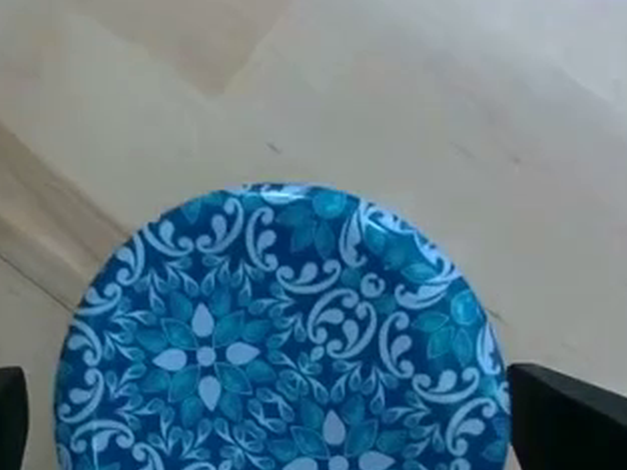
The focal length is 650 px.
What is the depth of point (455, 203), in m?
0.128
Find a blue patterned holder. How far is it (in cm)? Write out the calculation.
Pixel: (285, 391)
Opposite edges: (57, 412), (507, 412)
Span in the image = 507 - 57 = 450 px
Real span ≈ 5.9 cm
Distance from the camera = focal length · real span / span in the image = 650 · 5.9 / 450 = 8.5 cm
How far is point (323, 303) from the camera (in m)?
0.086
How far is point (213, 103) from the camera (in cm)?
13.2
